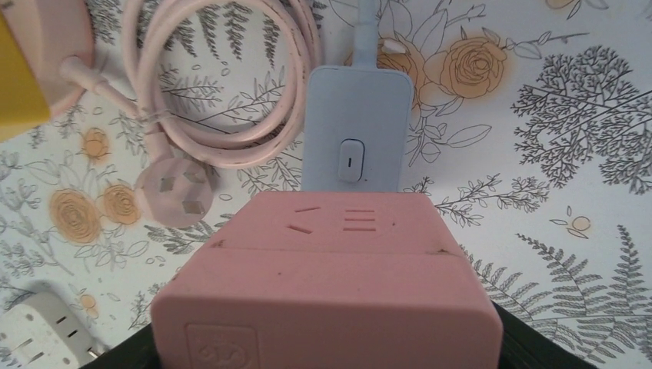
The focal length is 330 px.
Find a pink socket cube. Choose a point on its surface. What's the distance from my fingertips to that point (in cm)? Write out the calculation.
Where the fingertips would meet: at (334, 304), depth ≈ 9.5 cm
Pink socket cube: at (327, 261), depth ≈ 6.4 cm
Ahead = object depth − fingertip depth = 6.4 − 9.5 = -3.1 cm
Right of the fingertips ≈ -0.2 cm
Down from the fingertips ≈ -1.9 cm
Total distance = √(ahead² + right² + down²) = √((-3.1)² + (-0.2)² + (-1.9)²) = 3.6 cm
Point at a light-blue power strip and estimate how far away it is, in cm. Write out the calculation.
Pixel: (354, 115)
Opposite edges: (308, 92), (412, 100)
Size in pixels = √((412 − 308)² + (100 − 92)²) = 104 px
True size ≈ 4.3 cm
Distance = focal length × true size / size in pixels = 330 × 4.3 / 104 = 13.6 cm
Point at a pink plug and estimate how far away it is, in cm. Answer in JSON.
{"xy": [176, 192], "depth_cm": 16.5}
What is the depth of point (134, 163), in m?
0.197
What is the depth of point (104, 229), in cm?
21.5
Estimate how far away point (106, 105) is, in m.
0.190
